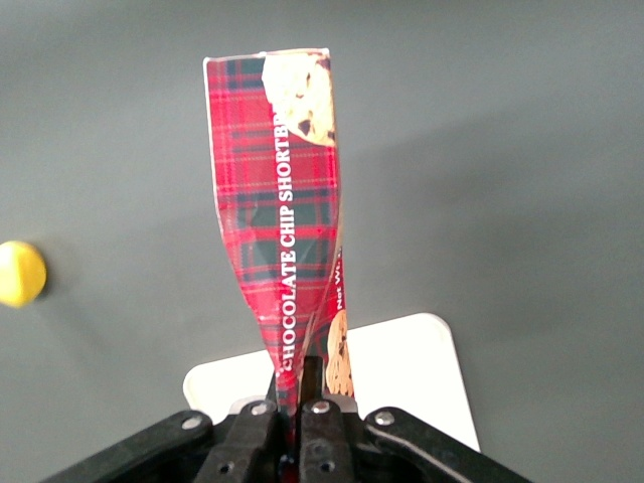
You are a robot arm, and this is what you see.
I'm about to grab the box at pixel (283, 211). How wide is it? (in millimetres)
39 mm
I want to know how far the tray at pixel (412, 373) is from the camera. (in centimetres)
51.5 cm
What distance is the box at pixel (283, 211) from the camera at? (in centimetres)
12.7 cm
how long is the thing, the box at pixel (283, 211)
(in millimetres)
112 mm
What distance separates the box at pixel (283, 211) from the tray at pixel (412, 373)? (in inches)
17.6 in
